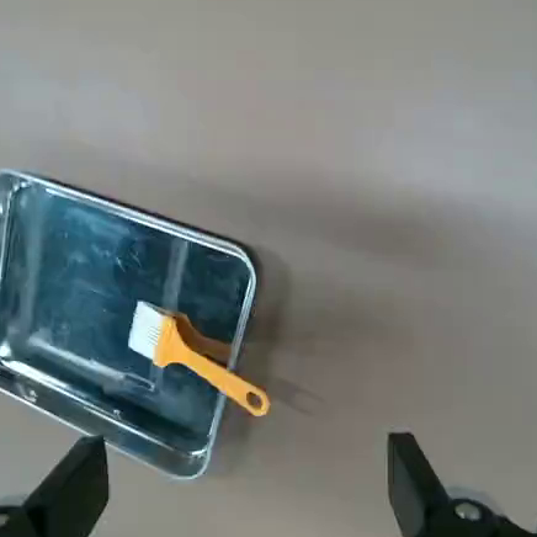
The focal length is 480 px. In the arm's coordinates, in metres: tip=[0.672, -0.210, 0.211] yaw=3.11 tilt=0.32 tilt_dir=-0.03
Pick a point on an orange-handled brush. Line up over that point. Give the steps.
Orange-handled brush: pixel (154, 338)
Where the gripper would land: (358, 310)
Gap right in the image ≈ -0.171 m
Gap up in the image ≈ -0.032 m
Image right, in the arm's axes = (cos(yaw), sin(yaw)) = (cos(3.11), sin(3.11)) = (-1.000, 0.032)
Image up, in the arm's axes = (-sin(yaw), cos(yaw)) = (-0.032, -1.000)
Move = gap right * image right + gap up * image up = -0.171 * (-1.000, 0.032) + (-0.032) * (-0.032, -1.000) = (0.172, 0.027) m
New position = tip + move = (0.672, -0.210) + (0.172, 0.027) = (0.844, -0.183) m
Length of the move = sqrt(0.172^2 + 0.027^2) = 0.174 m
Lined up to begin with (within 0.02 m)? 0.174 >= 0.02, so no
